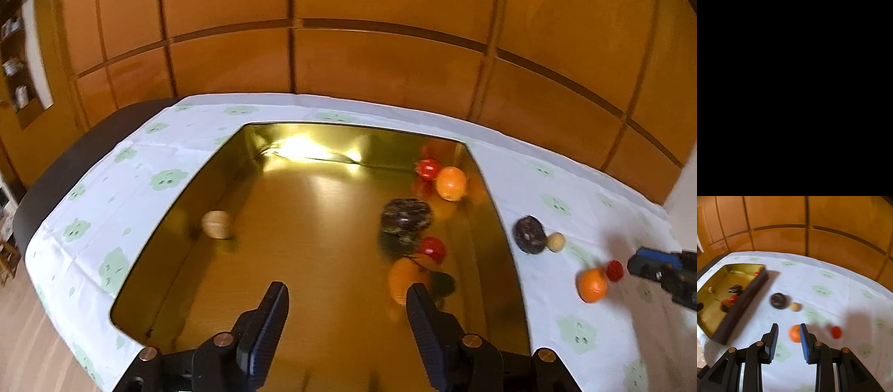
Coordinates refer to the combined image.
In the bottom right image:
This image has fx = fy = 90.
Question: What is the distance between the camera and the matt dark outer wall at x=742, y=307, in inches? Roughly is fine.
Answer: 9

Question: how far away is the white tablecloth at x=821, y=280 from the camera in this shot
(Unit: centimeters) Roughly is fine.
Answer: 32

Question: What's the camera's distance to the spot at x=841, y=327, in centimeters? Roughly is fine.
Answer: 21

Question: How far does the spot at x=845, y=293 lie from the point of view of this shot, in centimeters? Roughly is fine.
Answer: 28

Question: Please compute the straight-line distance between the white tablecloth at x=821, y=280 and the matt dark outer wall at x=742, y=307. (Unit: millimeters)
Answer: 267

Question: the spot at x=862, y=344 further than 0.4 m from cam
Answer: no

